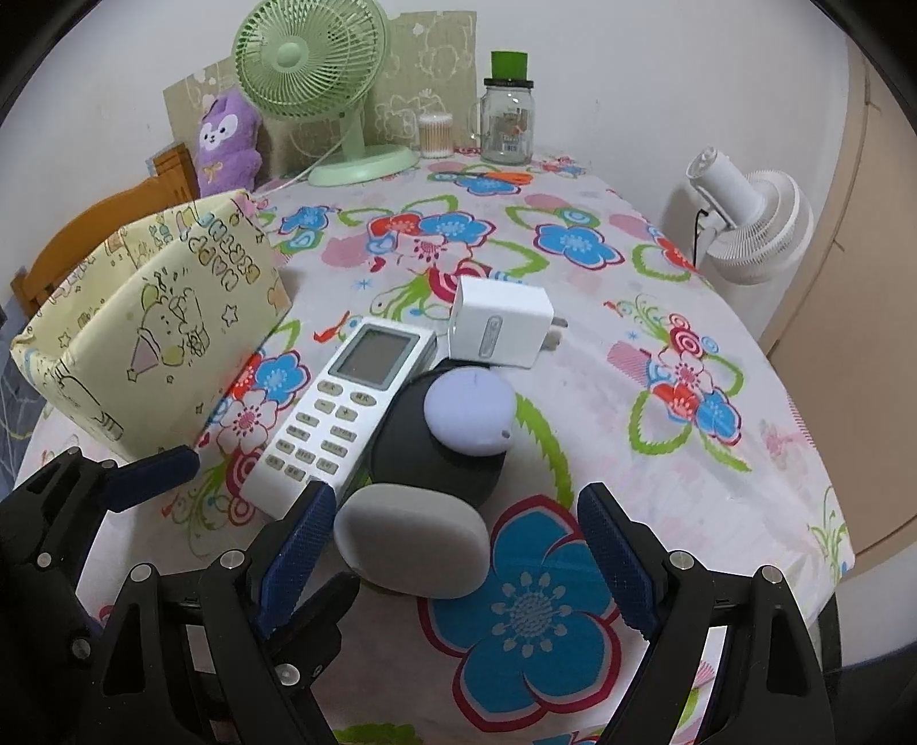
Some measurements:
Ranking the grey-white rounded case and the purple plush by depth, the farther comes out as the purple plush.
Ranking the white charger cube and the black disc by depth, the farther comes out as the white charger cube.
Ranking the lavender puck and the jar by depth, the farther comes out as the jar.
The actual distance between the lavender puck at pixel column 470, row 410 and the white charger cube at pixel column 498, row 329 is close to 4.8 cm.
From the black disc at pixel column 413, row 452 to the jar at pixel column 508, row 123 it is 47.9 cm.
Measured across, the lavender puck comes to 3.7 cm.
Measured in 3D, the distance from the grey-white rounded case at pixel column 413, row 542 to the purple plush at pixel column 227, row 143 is 63.2 cm.
